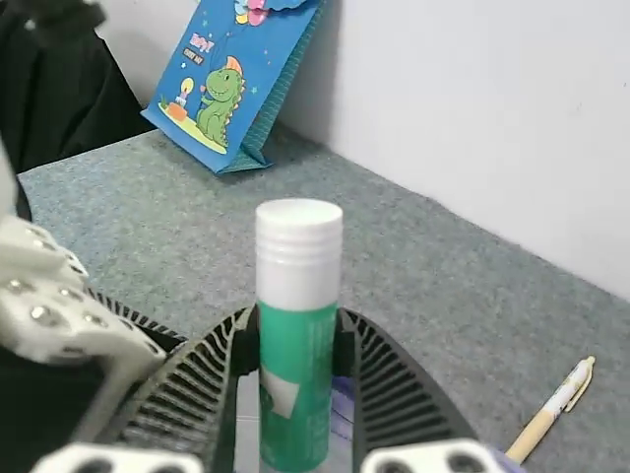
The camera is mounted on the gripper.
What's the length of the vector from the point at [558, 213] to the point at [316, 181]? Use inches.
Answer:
10.5 inches.
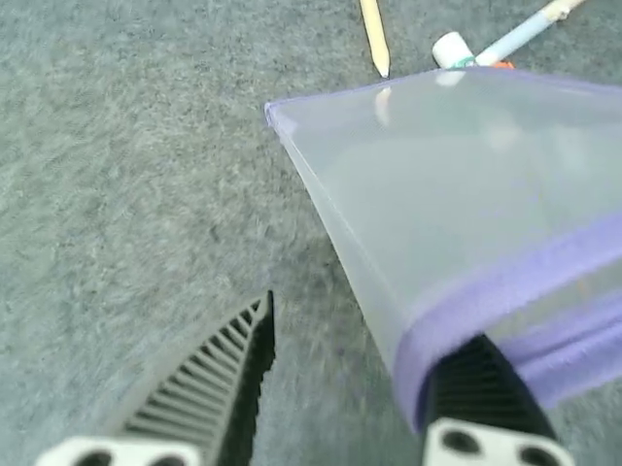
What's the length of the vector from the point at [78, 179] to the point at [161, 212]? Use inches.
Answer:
2.2 inches.
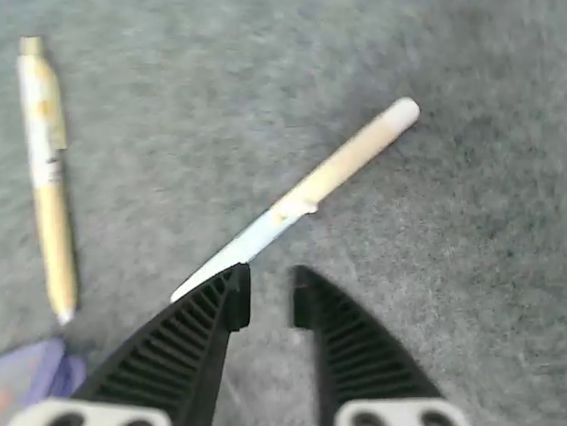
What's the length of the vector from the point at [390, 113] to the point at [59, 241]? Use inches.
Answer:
6.8 inches.
